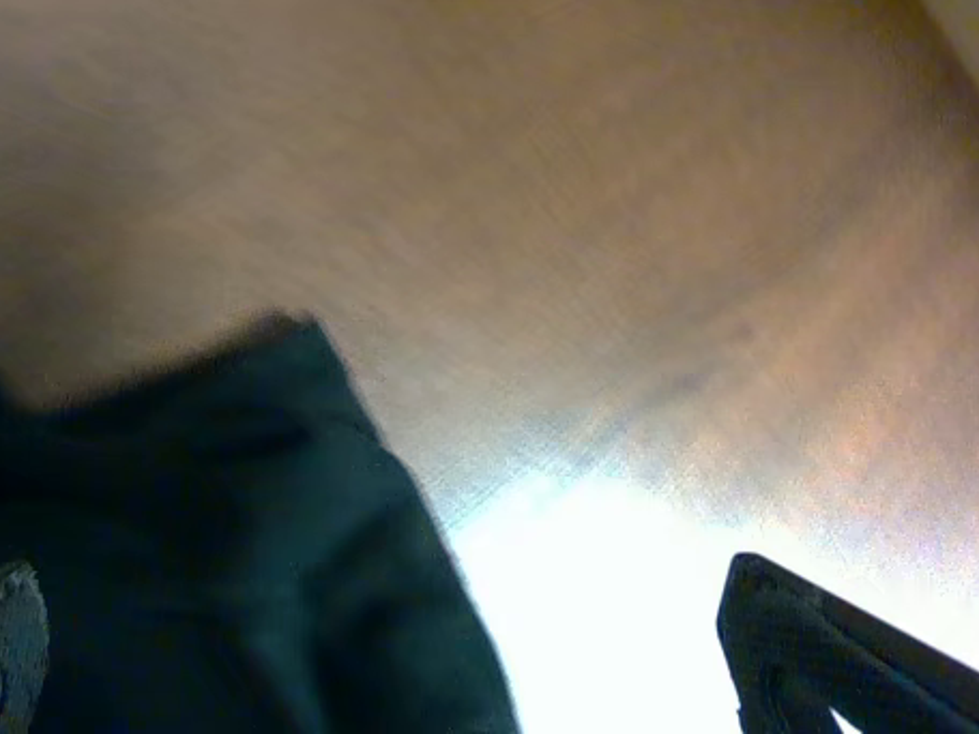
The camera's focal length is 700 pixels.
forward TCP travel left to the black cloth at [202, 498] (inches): 3
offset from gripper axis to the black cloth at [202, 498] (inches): left by 2, down by 2
